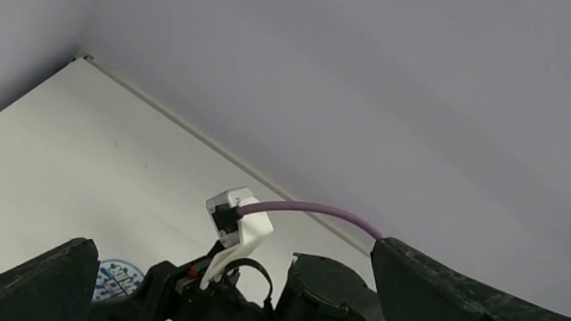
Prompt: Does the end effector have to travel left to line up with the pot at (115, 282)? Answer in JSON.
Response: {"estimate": true}

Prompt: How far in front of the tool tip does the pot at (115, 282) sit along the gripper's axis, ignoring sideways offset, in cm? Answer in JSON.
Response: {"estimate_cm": 16.3}

